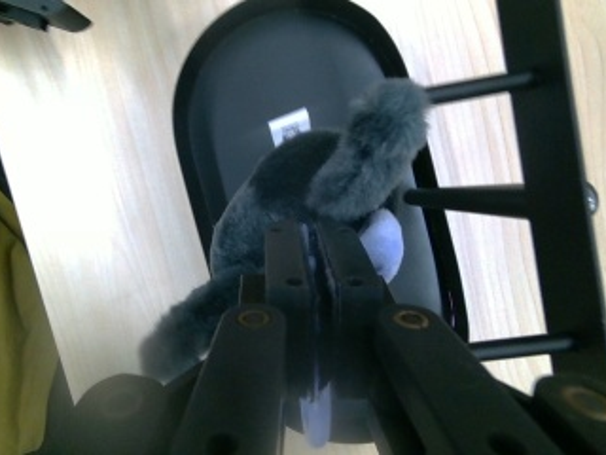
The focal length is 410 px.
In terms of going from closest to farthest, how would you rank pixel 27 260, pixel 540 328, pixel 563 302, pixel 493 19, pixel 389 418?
1. pixel 389 418
2. pixel 563 302
3. pixel 493 19
4. pixel 540 328
5. pixel 27 260

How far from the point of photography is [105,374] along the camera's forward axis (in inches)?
12.24

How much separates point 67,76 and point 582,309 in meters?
0.329

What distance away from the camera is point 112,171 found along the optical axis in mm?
294

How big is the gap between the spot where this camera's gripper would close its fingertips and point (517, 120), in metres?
0.068

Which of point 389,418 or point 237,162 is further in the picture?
point 237,162

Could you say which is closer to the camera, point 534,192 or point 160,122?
point 534,192

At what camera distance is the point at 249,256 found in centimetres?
13.1

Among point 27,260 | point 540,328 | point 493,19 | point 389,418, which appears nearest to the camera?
point 389,418

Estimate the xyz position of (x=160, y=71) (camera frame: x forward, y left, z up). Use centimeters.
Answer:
(28.6, 10.2, 11.2)

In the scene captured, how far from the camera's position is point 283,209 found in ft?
0.414

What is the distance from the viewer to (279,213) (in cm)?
12.7

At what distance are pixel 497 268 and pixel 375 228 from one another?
21.8cm

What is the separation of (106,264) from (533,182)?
11.23 inches

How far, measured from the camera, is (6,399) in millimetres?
364

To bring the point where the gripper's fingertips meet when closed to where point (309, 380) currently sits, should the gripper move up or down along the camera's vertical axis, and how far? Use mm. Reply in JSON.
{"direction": "down", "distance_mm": 24}

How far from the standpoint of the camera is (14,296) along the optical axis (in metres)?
0.357

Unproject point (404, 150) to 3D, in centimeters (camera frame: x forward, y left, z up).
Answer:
(9.8, -2.3, 1.8)

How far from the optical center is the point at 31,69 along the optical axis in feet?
0.945

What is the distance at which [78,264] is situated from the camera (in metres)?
0.302

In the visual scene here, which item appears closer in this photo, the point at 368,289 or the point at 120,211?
the point at 368,289

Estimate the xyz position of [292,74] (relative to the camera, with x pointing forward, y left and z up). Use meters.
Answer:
(0.282, 0.008, 0.105)

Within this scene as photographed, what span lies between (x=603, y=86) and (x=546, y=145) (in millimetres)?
232

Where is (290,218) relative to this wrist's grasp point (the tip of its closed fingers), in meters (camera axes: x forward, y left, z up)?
(0.007, 0.003, 0.009)

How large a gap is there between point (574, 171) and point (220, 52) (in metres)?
0.245

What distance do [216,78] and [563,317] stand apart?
0.250 m

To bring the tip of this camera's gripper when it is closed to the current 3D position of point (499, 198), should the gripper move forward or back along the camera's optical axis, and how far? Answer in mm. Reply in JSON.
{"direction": "forward", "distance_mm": 41}
